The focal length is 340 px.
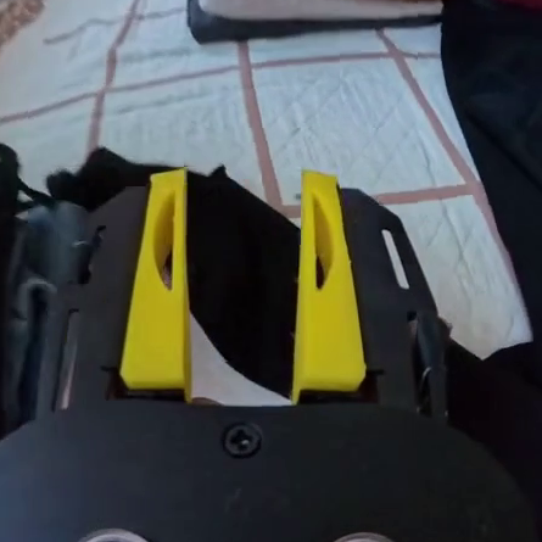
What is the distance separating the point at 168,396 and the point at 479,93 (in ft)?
1.283

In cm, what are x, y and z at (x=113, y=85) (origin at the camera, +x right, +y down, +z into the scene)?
(-19.6, -22.4, 35.0)

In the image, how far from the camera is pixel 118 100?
1.120ft

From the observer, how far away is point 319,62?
341mm

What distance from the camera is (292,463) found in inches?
2.14

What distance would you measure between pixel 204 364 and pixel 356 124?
25.7 cm

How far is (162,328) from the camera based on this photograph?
0.075 metres

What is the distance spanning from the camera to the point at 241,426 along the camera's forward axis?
0.191ft

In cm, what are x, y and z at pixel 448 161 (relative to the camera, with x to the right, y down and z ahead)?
(17.1, -9.4, 29.0)

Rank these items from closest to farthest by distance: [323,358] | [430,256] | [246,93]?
[323,358], [430,256], [246,93]

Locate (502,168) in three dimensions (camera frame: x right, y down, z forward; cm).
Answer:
(21.9, -8.0, 27.2)

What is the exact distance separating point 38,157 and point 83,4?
380 mm

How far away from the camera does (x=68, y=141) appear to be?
0.327 meters

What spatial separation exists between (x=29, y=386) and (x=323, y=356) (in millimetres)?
195

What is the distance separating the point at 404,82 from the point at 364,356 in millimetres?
359

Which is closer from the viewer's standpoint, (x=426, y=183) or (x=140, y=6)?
(x=426, y=183)

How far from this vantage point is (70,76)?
364mm

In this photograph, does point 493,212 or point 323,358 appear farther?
point 493,212

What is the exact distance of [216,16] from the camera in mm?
324

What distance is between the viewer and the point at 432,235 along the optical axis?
269 millimetres

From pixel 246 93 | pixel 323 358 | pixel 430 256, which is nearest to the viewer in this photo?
pixel 323 358

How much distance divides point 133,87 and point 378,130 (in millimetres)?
290
